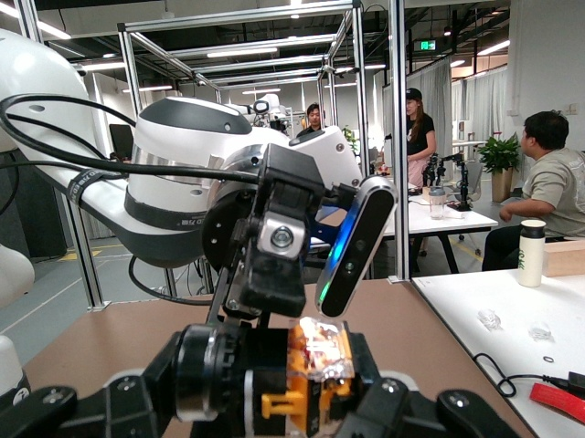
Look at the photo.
(1) Could you figure out which of point (319, 350) and point (570, 261) is farther away?
Solution: Probably point (570, 261).
(2) How far into the scene is point (439, 320), counting from the camera?
Solution: About 104.4 cm from the camera.
(3) How much further from the lens than point (155, 103) is point (59, 71)?
Solution: Close to 7.4 cm.
(4) Say the depth of point (281, 259).
Solution: It's roughly 15.5 cm from the lens.
(5) Point (439, 320) is how far from point (570, 261)?
Solution: 61.5 cm
